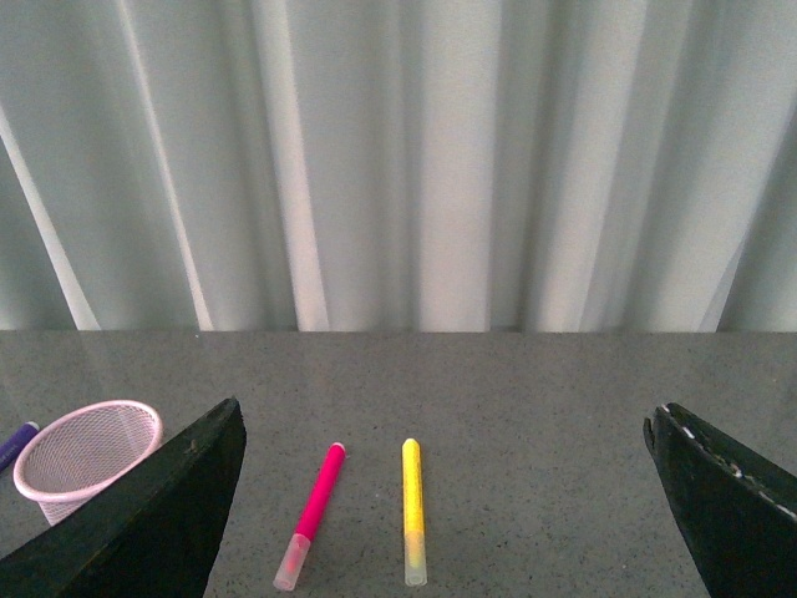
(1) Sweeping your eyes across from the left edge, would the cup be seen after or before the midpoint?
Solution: Before.
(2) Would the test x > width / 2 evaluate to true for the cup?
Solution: No.
